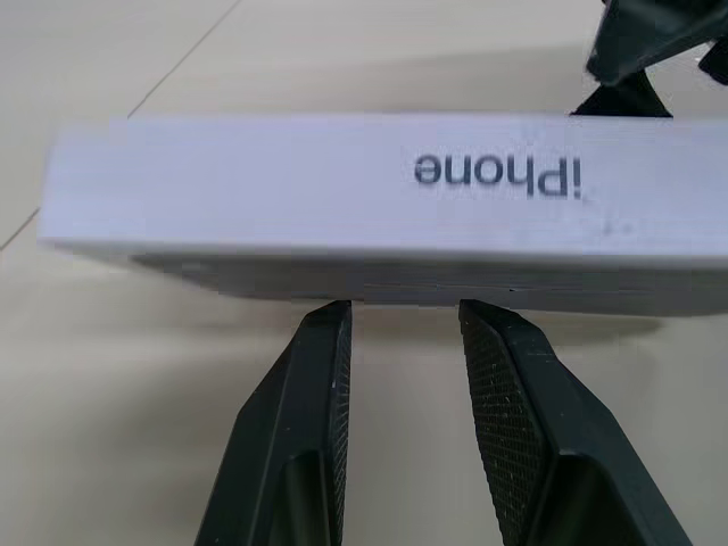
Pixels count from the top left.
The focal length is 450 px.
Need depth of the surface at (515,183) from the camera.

roughly 7.8 cm

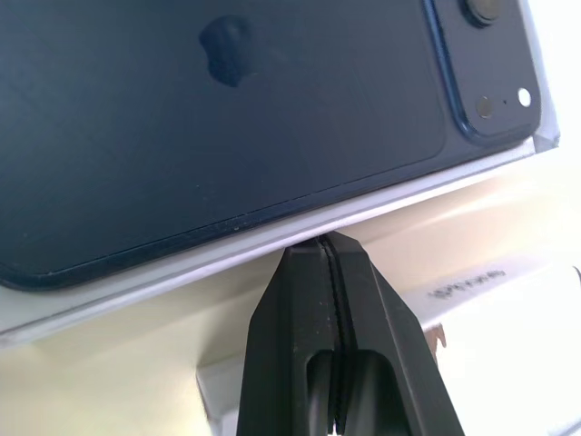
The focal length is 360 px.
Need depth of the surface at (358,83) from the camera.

roughly 9.0 cm

